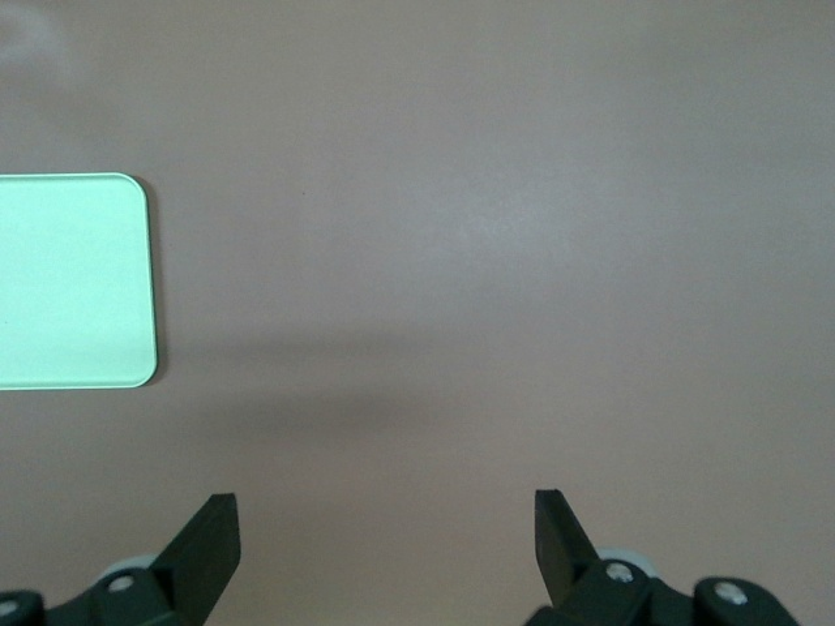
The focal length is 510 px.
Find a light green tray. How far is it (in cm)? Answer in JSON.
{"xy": [76, 296], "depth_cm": 62.7}
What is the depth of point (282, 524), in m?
0.66
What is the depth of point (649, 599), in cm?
9.8
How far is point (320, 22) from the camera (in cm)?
59.9
